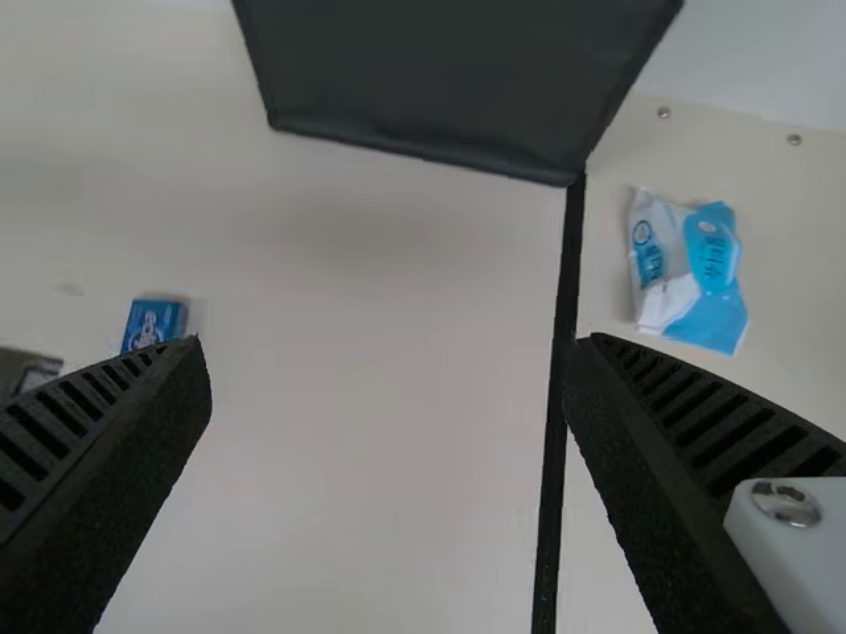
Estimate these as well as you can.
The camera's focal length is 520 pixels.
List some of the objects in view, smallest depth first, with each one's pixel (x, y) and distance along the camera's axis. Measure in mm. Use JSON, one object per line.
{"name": "small blue box", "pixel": [151, 321], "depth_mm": 396}
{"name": "dark gray object", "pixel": [525, 89], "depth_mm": 400}
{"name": "blue and white packet", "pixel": [684, 262], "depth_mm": 415}

